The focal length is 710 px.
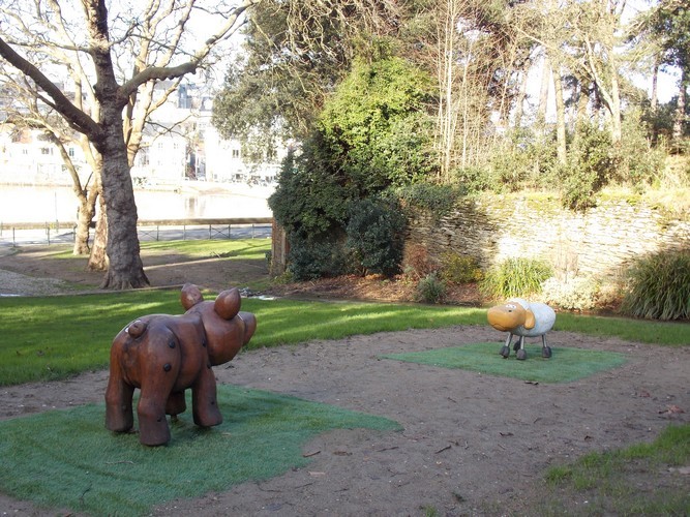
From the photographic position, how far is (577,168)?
654 inches

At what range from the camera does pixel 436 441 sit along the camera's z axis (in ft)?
19.7

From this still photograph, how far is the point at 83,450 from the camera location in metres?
5.45

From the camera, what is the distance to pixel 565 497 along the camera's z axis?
4.76 meters

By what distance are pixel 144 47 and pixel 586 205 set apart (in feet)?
48.4

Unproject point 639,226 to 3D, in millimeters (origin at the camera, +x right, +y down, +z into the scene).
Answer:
(6489, -694, 15602)

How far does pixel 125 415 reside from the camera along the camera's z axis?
5.73 metres

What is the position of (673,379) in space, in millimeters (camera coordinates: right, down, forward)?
(3963, 1464, 8539)

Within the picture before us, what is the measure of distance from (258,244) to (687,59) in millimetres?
21425

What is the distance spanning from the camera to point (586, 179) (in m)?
16.6

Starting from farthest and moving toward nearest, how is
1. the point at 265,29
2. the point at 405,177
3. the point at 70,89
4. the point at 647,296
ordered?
the point at 70,89
the point at 265,29
the point at 405,177
the point at 647,296

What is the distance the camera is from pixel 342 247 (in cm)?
2133

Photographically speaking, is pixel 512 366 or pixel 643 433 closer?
pixel 643 433

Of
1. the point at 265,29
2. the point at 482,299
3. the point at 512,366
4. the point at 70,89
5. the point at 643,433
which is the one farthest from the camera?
the point at 70,89

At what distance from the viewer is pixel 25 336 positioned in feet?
36.8

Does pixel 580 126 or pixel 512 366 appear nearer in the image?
pixel 512 366

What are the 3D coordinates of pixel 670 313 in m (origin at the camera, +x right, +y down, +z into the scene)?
(6.41, 1.09, 13.95)

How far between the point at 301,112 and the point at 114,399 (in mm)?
20930

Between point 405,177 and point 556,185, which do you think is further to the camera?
point 405,177

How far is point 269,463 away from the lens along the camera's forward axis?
533 centimetres

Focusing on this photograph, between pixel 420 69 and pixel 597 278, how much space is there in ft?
32.1

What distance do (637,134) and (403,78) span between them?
7463 mm

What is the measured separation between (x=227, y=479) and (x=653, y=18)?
59.7 feet
